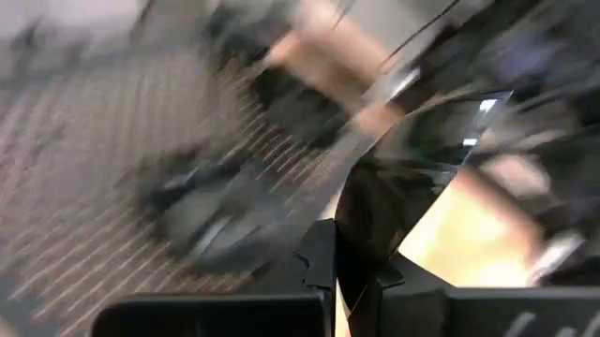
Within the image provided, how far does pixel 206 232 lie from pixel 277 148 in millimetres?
121

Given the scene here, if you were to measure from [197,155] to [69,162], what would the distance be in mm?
90

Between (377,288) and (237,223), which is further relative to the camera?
(237,223)

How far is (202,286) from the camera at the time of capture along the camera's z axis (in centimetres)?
20.2

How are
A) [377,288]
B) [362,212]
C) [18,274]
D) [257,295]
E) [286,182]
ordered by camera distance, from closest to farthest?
1. [257,295]
2. [377,288]
3. [362,212]
4. [18,274]
5. [286,182]

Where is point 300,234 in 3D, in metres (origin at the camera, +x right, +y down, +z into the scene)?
(-0.002, 0.053, 0.257)

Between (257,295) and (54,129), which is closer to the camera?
(257,295)

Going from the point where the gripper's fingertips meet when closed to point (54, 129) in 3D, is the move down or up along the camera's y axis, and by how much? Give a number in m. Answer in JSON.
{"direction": "up", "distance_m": 0.050}

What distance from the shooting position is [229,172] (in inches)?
10.60

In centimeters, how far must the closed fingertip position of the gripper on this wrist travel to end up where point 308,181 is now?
19.1

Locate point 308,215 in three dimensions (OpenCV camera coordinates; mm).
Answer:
(6, 40, 272)

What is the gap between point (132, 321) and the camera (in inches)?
1.41

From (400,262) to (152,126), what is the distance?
252 mm

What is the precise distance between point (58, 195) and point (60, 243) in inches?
1.40

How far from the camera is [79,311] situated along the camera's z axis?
0.164m

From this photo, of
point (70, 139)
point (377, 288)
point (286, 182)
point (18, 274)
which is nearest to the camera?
point (377, 288)

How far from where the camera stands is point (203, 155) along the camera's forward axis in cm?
26.8

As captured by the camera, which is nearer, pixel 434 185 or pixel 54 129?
pixel 434 185

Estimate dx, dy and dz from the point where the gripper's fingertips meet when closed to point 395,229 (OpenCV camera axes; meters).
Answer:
(0.011, -0.006, -0.039)

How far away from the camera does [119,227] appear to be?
200 mm

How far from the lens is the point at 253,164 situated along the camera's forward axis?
28.7 cm

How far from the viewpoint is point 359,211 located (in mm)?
82

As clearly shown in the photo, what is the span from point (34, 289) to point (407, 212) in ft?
0.654

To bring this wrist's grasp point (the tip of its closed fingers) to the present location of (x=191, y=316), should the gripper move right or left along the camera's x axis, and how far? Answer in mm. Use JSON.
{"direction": "left", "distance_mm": 23}

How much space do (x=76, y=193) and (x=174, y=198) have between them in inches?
2.44

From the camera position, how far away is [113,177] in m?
0.218

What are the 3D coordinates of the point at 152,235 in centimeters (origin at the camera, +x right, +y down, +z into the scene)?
(-10.3, 4.4, 20.7)
